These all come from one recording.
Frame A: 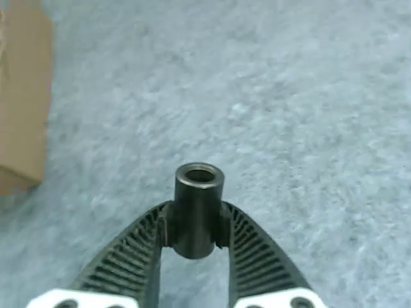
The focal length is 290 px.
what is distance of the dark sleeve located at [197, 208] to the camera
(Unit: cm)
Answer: 10.8 cm from the camera.
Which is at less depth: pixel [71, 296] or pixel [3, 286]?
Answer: Pixel [71, 296] is closest.
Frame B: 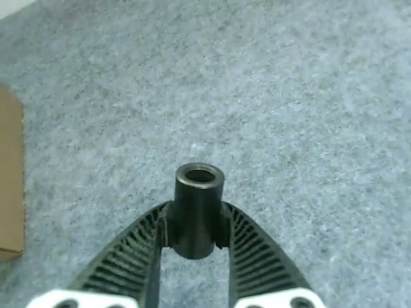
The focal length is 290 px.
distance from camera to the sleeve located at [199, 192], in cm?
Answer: About 10.6 cm from the camera.
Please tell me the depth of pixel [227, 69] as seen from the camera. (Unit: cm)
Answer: It's about 22.8 cm away.
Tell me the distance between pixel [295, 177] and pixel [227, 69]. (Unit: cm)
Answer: Roughly 10.4 cm.
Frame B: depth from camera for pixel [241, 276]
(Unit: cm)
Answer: Maybe 8.5 cm.
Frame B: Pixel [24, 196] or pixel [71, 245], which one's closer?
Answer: The nearer one is pixel [71, 245].
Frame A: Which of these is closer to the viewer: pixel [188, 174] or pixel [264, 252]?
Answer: Pixel [264, 252] is closer.
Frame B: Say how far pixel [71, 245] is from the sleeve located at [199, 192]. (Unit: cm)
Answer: approx 13.3 cm
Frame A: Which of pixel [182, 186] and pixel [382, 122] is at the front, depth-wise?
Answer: The closer one is pixel [182, 186].
